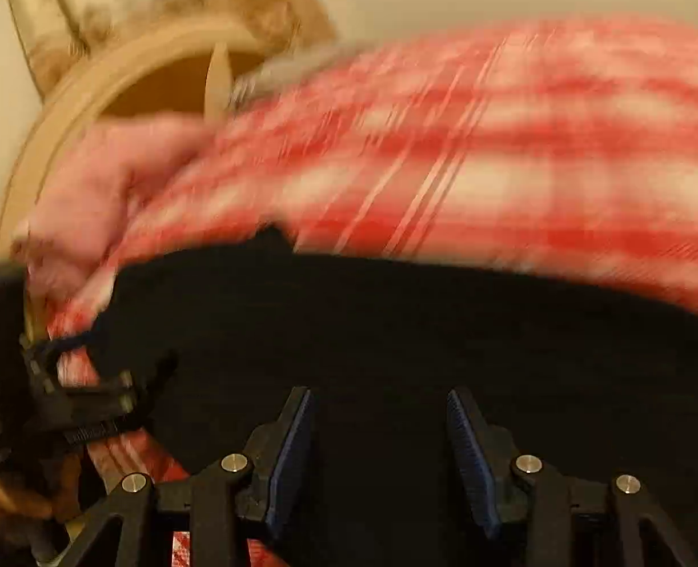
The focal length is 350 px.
> How far away from the viewer does the spot at (357, 276) sit? Use centimetres. Leave out the unit.
19.4
> Estimate how far the spot at (502, 322) lies from the spot at (630, 73) in the physical scene. Use centimetres. Leave out the unit.
44.3
> Depth-wise, which is further back, the spot at (287, 101) or the spot at (600, 562)?
spot at (287, 101)
> Is the spot at (159, 411) farther from the camera than the spot at (213, 91)? Answer yes or no.
no
